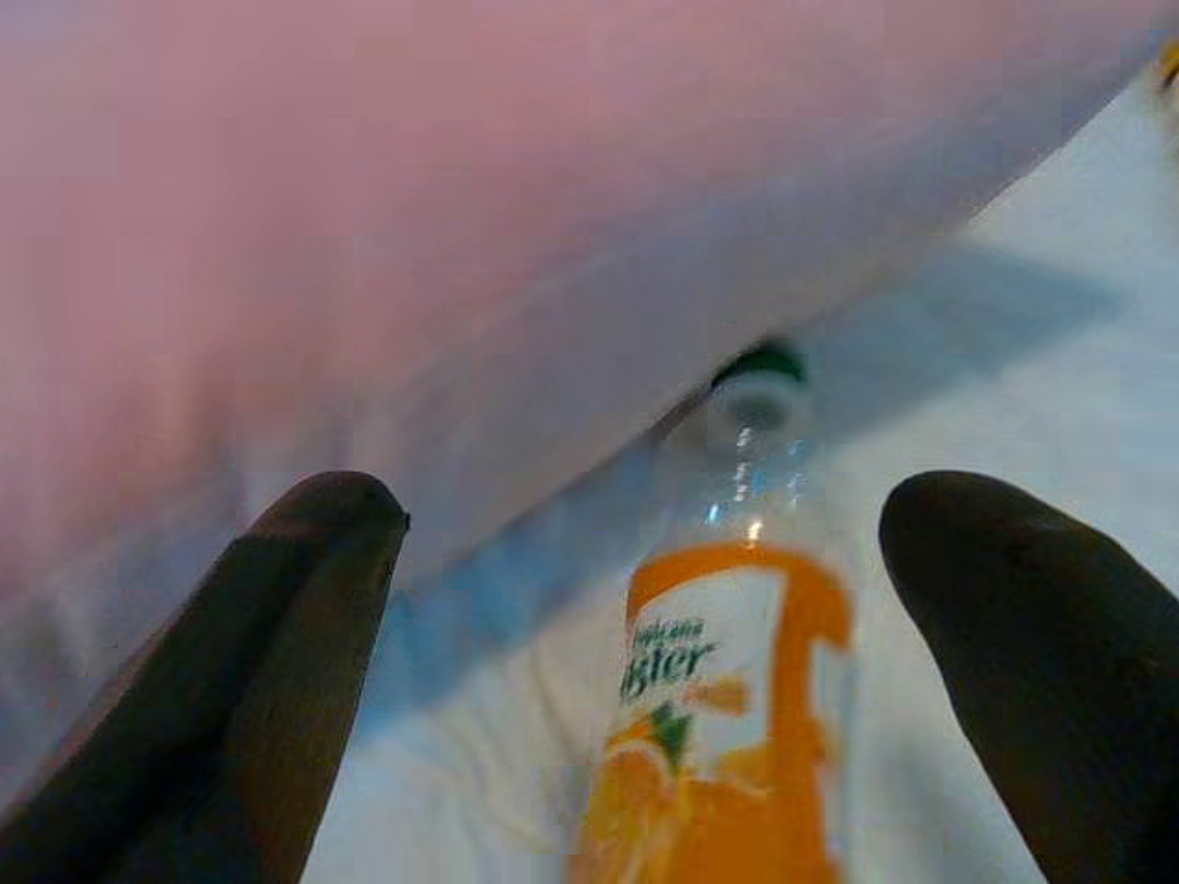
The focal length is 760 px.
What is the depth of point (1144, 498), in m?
0.223
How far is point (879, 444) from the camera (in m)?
0.246
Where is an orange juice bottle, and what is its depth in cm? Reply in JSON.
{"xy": [719, 783], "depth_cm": 13.9}
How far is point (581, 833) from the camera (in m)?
0.148
